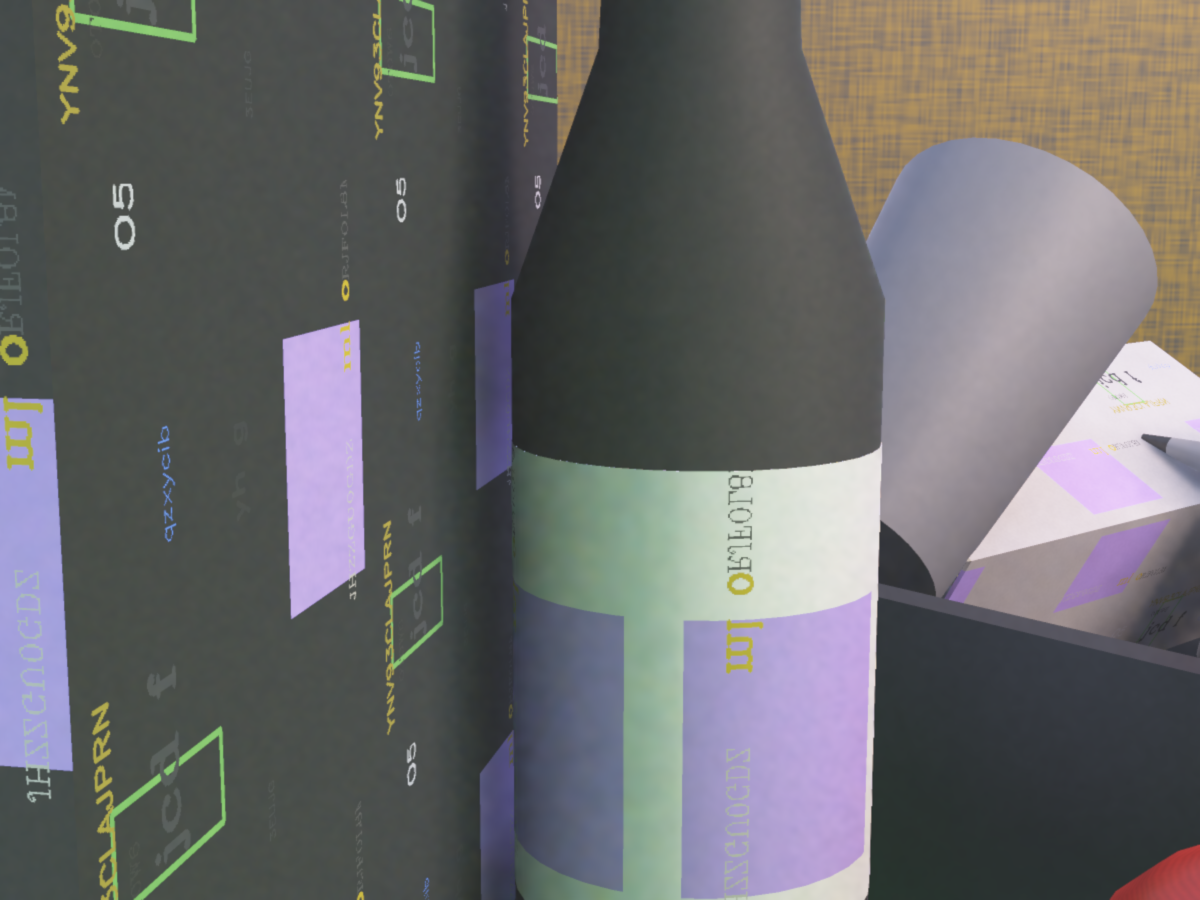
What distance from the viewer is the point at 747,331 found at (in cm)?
24.3

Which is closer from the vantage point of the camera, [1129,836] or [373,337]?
[373,337]

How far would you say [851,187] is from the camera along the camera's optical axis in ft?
2.692

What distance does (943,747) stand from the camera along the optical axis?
0.325 m

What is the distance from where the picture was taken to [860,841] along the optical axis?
27.2 centimetres

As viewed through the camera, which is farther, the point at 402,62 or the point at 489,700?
the point at 489,700

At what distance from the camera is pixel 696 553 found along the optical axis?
248 mm

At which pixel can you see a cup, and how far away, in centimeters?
(990, 336), 41.0 centimeters

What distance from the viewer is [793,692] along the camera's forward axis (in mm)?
255

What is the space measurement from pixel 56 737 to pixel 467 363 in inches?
5.12

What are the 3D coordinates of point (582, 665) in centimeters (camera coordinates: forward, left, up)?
(25.7, 0.3, -3.3)

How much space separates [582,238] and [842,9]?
595 millimetres

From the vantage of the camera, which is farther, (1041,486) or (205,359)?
(1041,486)

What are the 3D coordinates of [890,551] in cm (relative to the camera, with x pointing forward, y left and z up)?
(39.9, -6.9, -2.4)

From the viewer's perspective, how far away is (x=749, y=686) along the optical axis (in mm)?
252

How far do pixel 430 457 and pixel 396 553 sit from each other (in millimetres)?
20

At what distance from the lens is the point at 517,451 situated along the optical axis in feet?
0.876

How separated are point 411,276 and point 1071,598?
0.289 meters
